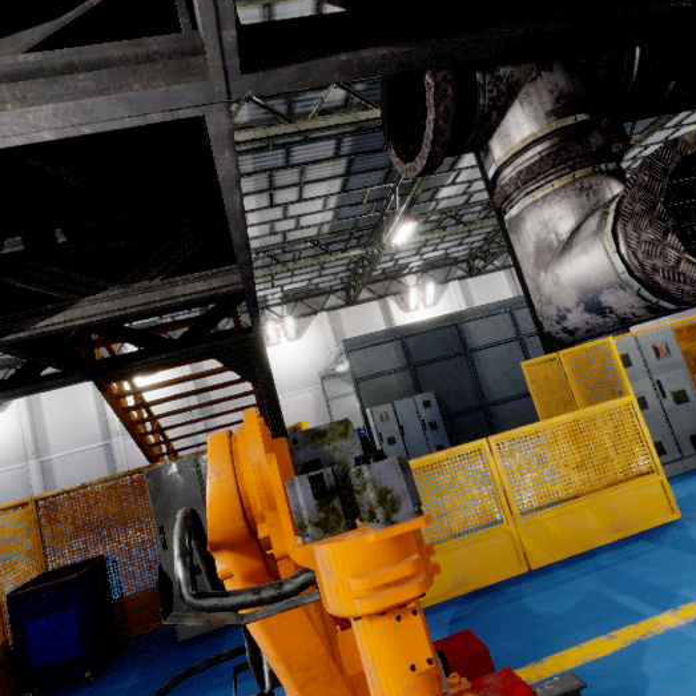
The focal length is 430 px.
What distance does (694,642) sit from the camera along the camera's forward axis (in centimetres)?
315

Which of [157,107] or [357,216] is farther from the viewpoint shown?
[357,216]

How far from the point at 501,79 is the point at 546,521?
15.4ft

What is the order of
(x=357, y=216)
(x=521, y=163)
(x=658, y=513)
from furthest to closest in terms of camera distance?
(x=357, y=216) > (x=658, y=513) > (x=521, y=163)

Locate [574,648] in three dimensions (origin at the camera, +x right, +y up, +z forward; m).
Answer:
(1.74, -2.33, 3.36)

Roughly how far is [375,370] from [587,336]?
1195 cm

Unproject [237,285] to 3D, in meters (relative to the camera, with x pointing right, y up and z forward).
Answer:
(-0.90, 0.51, 3.41)

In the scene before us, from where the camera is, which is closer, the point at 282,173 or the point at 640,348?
the point at 640,348

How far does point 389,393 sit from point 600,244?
1237 centimetres

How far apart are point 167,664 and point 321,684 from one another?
15.1 ft

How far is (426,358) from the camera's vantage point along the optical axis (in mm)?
14271

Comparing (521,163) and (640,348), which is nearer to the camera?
(521,163)

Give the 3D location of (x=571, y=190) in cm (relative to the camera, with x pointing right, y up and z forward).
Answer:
(90, 64, 182)

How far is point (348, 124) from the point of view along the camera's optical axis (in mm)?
9096

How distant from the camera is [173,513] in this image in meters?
5.43

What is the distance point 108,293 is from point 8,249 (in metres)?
0.87

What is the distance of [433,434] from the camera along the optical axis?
13112mm

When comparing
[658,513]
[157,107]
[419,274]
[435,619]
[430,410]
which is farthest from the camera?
[419,274]

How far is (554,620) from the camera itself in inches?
149

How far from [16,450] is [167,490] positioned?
20.4 metres

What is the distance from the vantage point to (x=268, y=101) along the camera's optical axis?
369 inches

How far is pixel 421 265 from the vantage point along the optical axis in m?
24.5

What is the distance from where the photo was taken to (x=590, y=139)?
1.80 metres
